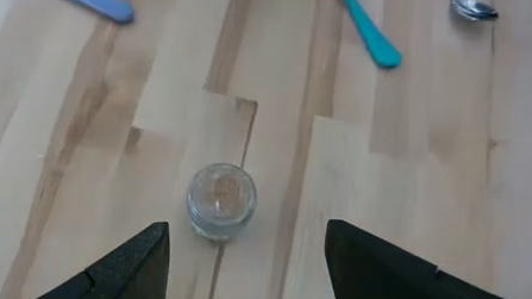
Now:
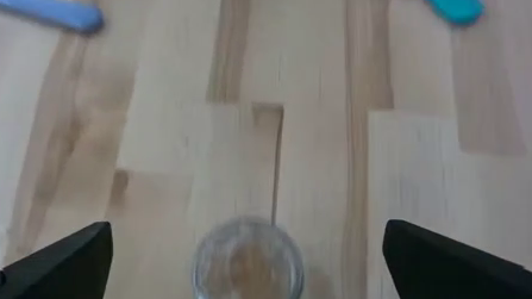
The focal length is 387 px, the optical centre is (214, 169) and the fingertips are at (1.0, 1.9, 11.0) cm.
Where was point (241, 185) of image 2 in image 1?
[220, 150]
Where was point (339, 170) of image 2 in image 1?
[289, 153]
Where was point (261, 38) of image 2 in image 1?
[249, 52]
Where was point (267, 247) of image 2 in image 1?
[238, 178]
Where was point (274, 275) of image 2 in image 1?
[240, 194]
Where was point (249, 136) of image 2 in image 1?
[231, 118]
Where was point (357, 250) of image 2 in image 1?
[291, 211]
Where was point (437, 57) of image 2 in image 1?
[366, 88]
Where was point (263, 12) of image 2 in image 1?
[253, 34]
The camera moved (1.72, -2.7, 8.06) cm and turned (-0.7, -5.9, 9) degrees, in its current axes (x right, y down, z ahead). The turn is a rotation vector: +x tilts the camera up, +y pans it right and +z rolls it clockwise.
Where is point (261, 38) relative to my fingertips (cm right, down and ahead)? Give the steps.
Match in image 1: (249, 52)
Lens distortion: small
With the camera's turn undone = (249, 52) rotated by (0.7, 5.9, -9) degrees = (270, 38)
Disparity in x = 270 - 261 = 9 px, too small to triangulate
Depth ≈ 22.5 cm
Right of the camera = (x - centre x) · depth / focal length = (261 - 214) · 22.5 / 387 = 2.7 cm
Down from the camera = (y - centre y) · depth / focal length = (38 - 169) · 22.5 / 387 = -7.6 cm
Offset = (right, down, depth) - fingertips = (2.7, -7.6, 22.5) - (1.0, 1.9, 11.0) = (1.7, -9.5, 11.5) cm
Between the fingers? no
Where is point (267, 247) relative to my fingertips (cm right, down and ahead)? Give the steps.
Match in image 1: (238, 178)
Lens distortion: small
With the camera's turn undone = (238, 178) rotated by (0.7, 5.9, -9) degrees = (279, 166)
Disparity in y = 166 - 247 = -81 px
Pixels from centre = 166 - 169 = -3 px
Depth = (focal length · move down - pixels from centre · move ahead) / disparity = (387 · (-2.7) - (-3) · 8.06) / (-81) = (-1044.9 - (-24.18)) / (-81) = -1020.72 / (-81) = 12.6 cm
Right of the camera = (x - centre x) · depth / focal length = (267 - 214) · 12.6 / 387 = 1.7 cm
Down from the camera = (y - centre y) · depth / focal length = (247 - 169) · 12.6 / 387 = 2.5 cm
Offset = (right, down, depth) - fingertips = (1.7, 2.5, 12.6) - (1.0, 1.9, 11.0) = (0.7, 0.6, 1.6) cm
Between the fingers? maybe
